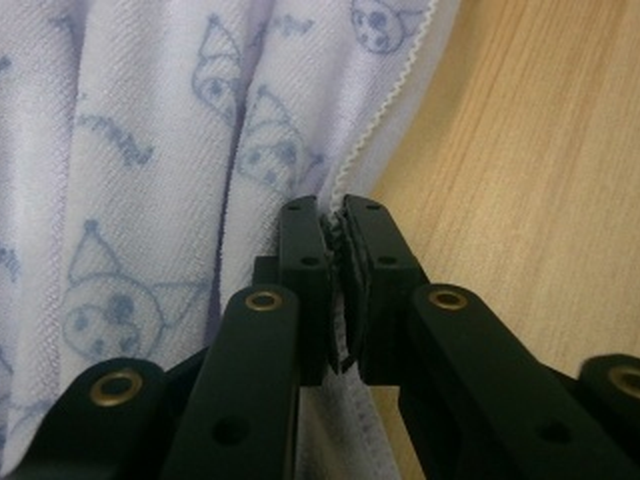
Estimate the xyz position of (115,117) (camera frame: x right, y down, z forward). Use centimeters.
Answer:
(-4.7, -2.8, 9.6)

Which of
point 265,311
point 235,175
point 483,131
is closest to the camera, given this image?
point 265,311

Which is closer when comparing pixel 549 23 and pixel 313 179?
pixel 313 179

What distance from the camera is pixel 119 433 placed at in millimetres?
51

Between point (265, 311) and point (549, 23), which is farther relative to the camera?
point (549, 23)

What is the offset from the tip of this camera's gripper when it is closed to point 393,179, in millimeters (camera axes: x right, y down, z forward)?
(14, -18, 3)

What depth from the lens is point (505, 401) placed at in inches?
2.07

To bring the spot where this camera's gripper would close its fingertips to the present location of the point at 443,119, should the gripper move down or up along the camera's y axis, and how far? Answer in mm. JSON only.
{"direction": "up", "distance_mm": 37}

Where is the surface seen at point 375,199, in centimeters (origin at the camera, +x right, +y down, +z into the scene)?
(1.3, -1.0, 10.8)

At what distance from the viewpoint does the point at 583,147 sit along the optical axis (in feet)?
0.402

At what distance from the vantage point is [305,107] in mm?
105

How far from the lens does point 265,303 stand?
0.075m

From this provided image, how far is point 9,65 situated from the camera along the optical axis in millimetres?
100

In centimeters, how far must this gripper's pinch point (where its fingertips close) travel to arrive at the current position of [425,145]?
3.9

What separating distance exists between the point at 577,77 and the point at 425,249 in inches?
2.76

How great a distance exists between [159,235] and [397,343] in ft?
0.182

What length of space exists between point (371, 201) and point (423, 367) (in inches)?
1.62

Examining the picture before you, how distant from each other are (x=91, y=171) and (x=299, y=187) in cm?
4.7

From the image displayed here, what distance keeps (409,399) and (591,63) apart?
0.376 ft

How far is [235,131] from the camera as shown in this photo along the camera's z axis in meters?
0.105

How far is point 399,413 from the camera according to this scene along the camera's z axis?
0.085 meters

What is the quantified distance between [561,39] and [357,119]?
2.89 inches

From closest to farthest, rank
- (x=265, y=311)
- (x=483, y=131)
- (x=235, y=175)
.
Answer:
(x=265, y=311) < (x=235, y=175) < (x=483, y=131)

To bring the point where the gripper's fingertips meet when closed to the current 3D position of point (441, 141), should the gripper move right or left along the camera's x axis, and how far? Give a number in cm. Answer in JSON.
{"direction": "right", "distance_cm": 2.9}

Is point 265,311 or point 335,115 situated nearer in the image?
point 265,311

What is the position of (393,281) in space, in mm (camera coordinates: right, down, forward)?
(13, 7, 76)

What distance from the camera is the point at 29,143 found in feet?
0.334
